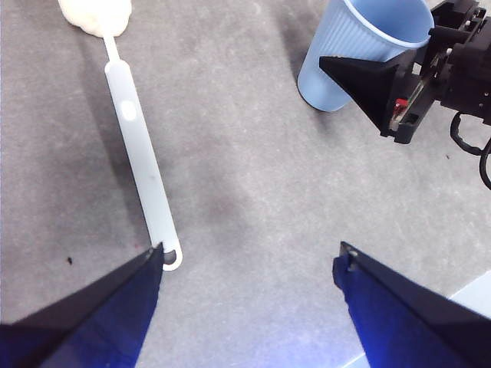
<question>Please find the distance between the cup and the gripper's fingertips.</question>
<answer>0.207 m.</answer>
